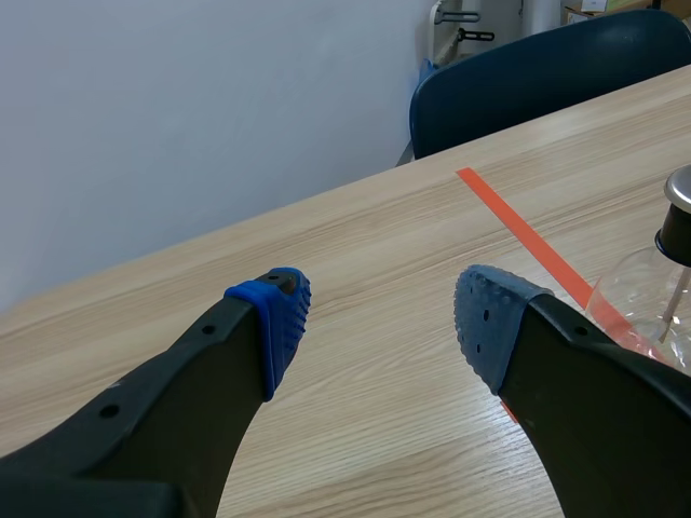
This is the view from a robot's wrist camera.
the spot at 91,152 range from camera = 0.67 meters.
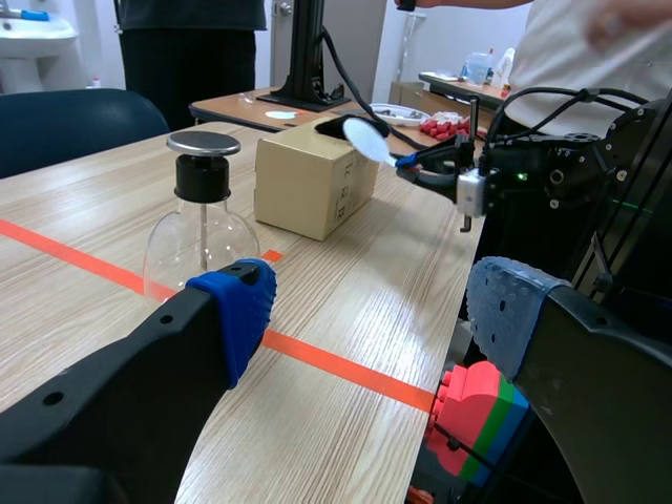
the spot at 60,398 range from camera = 0.07 meters.
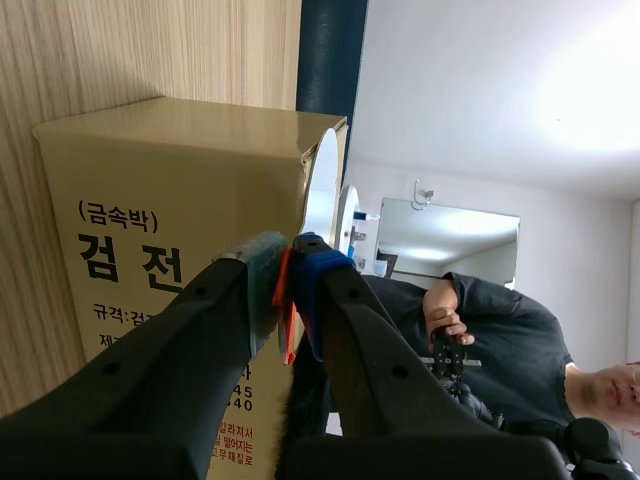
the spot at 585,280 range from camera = 2.52 meters.
